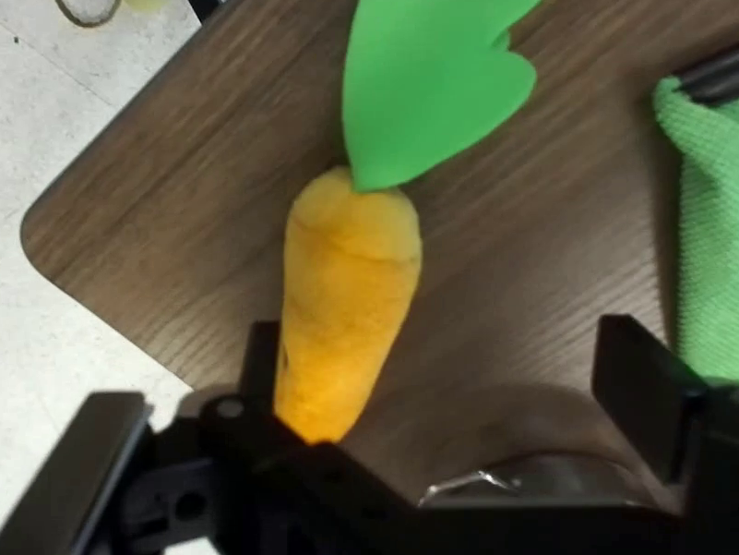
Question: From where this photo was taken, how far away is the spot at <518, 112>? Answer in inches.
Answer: Approx. 8 in

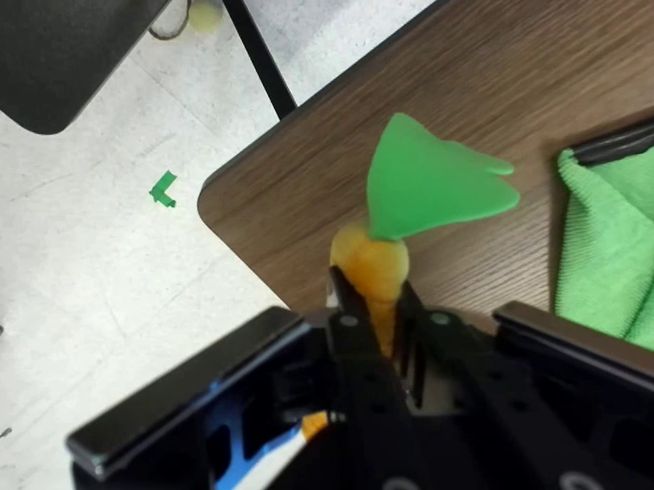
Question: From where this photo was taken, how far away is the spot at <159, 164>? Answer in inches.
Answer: Approx. 42 in

